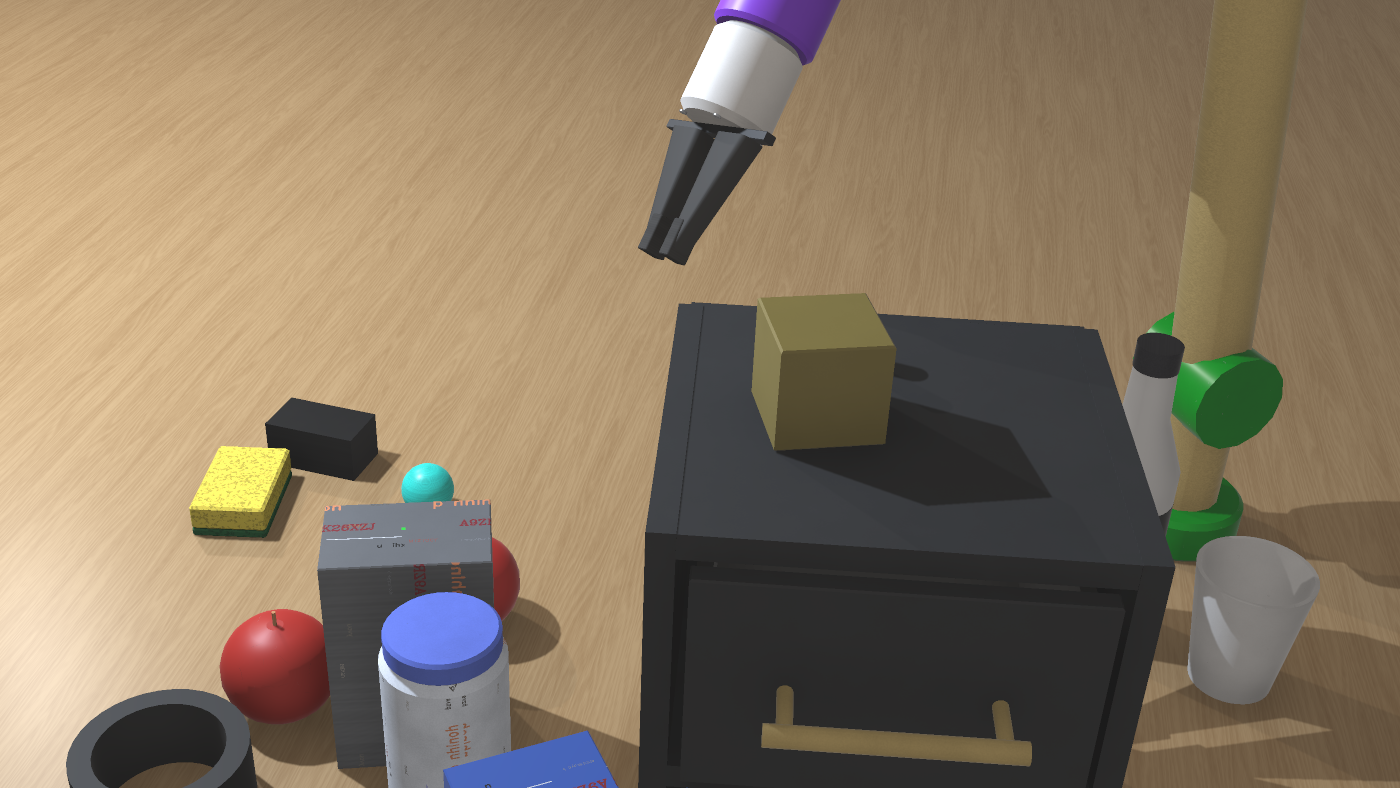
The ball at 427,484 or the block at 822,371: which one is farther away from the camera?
the ball
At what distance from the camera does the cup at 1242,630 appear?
103.5 cm
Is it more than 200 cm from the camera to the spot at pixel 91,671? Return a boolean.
false
